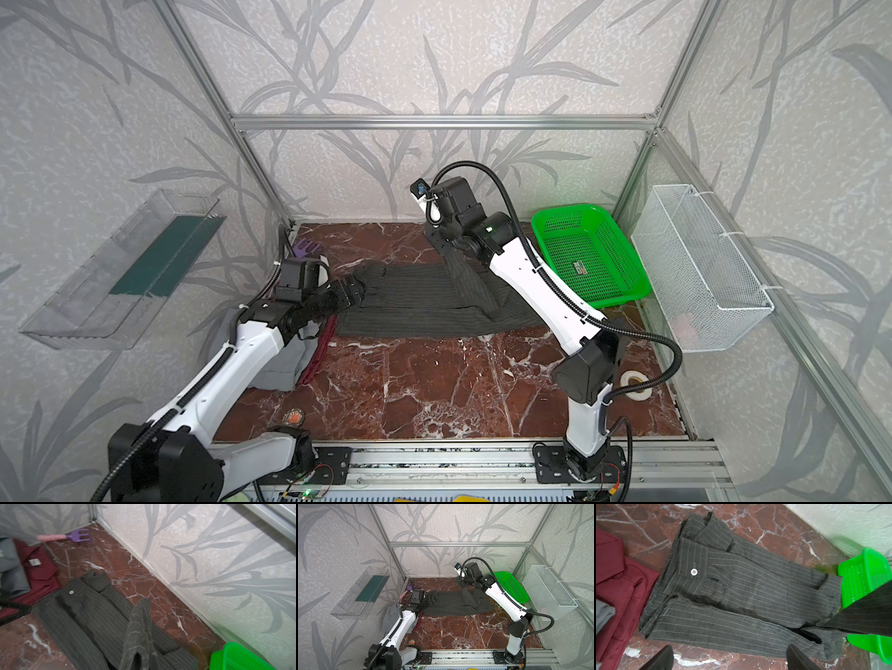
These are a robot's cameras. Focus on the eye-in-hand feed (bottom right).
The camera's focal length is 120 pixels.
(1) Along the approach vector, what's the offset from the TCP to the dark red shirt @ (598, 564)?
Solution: about 10.7 centimeters
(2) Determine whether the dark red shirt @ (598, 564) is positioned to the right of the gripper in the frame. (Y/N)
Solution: N
